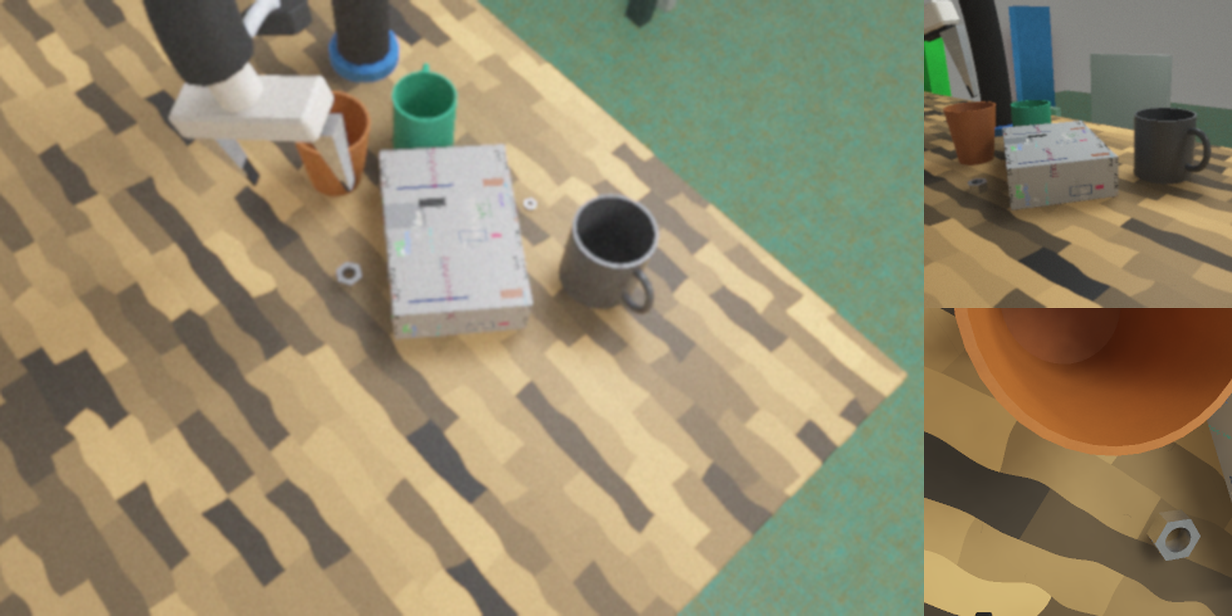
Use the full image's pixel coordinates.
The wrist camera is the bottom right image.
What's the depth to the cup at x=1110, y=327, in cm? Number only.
21.4
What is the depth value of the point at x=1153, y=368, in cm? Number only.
17.1
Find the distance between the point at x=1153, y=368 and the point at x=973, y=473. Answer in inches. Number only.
4.2
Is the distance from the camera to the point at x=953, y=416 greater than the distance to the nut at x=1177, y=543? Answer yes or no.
No
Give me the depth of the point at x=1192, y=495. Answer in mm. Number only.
260
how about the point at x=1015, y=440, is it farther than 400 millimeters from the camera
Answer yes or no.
No
